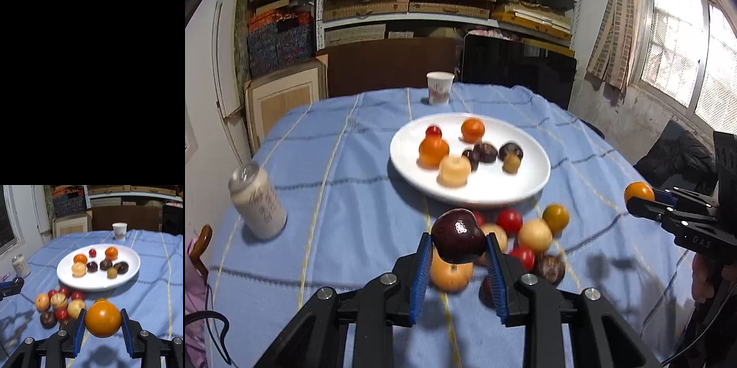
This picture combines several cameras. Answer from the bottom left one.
(1) Can you estimate how far the spot at pixel (181,265) is from the orange fruit located at (103,319)?
A. 69 cm
B. 20 cm
C. 37 cm
Solution: C
(2) What's the camera's distance to the spot at pixel (167,252)?
A. 83 cm
B. 175 cm
C. 40 cm
D. 19 cm
Solution: C
(3) What's the depth to the orange fruit located at (103,319)?
A. 18 cm
B. 33 cm
C. 10 cm
D. 5 cm
Solution: C
